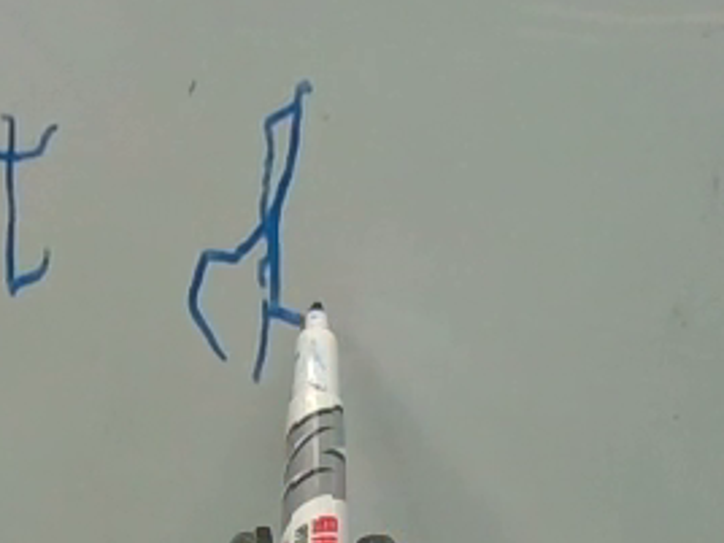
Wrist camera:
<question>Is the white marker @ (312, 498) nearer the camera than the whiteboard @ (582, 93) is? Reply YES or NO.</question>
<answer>YES</answer>
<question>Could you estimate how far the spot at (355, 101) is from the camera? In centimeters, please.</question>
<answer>20.9</answer>
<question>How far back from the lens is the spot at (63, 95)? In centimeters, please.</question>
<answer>23.0</answer>
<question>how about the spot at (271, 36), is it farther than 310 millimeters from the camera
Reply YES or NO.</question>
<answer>NO</answer>
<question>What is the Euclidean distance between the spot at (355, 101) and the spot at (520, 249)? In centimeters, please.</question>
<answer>4.3</answer>
